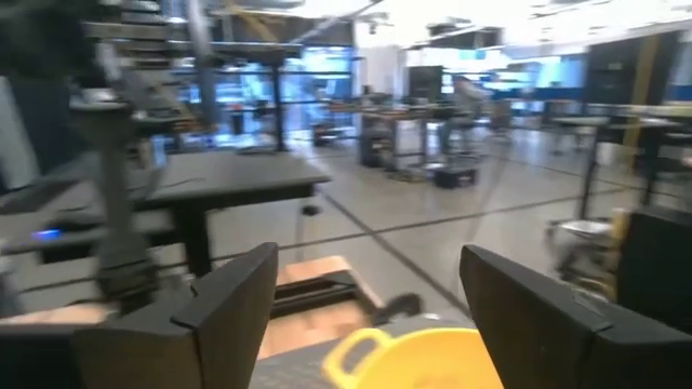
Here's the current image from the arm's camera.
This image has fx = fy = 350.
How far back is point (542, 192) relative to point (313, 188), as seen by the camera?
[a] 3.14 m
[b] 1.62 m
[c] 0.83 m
[a] 3.14 m
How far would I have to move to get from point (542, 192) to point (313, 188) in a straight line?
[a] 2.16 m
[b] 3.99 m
[b] 3.99 m
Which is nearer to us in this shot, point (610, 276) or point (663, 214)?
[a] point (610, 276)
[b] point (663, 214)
[b] point (663, 214)
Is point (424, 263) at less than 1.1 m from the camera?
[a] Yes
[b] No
[b] No
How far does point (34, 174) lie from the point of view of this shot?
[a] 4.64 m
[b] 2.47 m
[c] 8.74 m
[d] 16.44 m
[a] 4.64 m
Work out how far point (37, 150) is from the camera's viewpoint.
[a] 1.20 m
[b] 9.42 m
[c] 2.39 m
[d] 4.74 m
[d] 4.74 m
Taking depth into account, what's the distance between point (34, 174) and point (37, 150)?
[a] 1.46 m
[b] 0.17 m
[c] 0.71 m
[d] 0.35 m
[d] 0.35 m
